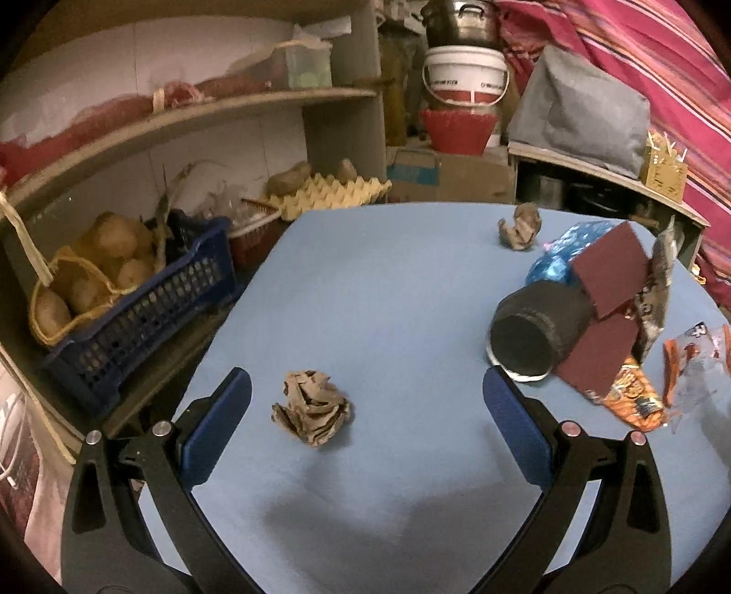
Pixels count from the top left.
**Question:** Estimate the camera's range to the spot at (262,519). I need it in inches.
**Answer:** 4.7 inches.

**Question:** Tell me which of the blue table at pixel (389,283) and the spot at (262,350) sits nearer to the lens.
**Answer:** The spot at (262,350).

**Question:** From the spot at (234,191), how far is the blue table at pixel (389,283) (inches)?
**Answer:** 15.6 inches.

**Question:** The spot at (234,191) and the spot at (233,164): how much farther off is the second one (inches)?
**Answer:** 4.0 inches.

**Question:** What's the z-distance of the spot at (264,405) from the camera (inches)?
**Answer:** 7.5 inches.

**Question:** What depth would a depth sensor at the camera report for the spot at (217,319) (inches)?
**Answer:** 15.2 inches.

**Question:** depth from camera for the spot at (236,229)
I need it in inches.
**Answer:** 17.0 inches.

